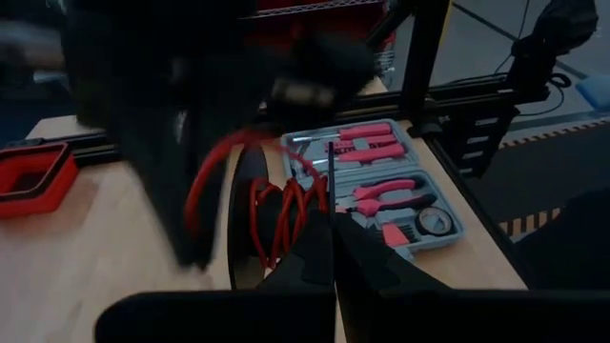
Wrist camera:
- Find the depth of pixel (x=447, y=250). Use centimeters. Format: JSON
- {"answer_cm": 38.6}
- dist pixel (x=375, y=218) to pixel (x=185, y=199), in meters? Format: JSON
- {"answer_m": 0.336}
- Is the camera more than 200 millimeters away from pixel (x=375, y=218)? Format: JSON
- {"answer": true}
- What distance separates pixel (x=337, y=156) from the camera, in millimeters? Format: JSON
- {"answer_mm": 492}
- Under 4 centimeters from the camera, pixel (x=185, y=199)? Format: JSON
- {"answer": false}
